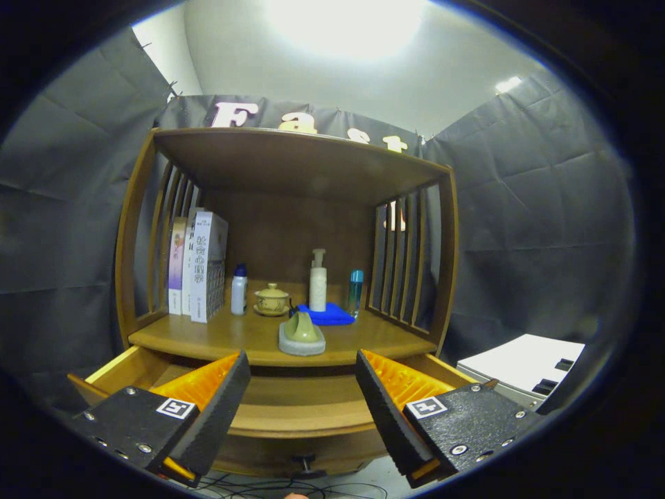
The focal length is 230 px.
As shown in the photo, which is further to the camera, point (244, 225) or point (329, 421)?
point (244, 225)

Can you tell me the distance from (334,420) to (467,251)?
3.650 ft

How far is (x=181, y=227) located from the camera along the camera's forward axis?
392 mm

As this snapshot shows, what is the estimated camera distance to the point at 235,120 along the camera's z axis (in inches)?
42.12

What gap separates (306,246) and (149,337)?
483 mm

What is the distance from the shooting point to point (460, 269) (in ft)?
3.539

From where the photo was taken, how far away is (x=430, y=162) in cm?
37.6

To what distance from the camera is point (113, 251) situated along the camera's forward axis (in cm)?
56.7

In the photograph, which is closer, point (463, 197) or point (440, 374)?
point (440, 374)

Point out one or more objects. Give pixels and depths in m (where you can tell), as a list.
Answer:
- countertop (240,336): 0.345 m
- wooden cabinet (296,166): 0.429 m
- blue-capped clear bottle (355,292)
- saucer (266,314): 0.486 m
- dark cap (240,271): 0.472 m
- grey block (301,336): 0.305 m

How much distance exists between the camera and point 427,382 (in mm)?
91

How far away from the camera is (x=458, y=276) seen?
42.63 inches

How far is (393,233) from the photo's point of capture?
0.597m

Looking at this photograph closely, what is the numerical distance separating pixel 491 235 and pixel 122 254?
4.280ft

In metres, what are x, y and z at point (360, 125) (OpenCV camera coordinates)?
(0.240, -1.048, 1.433)

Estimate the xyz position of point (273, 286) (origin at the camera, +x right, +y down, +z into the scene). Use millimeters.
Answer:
(-138, 101, 520)

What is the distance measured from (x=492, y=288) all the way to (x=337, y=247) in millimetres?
828

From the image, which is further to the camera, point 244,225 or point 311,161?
point 244,225
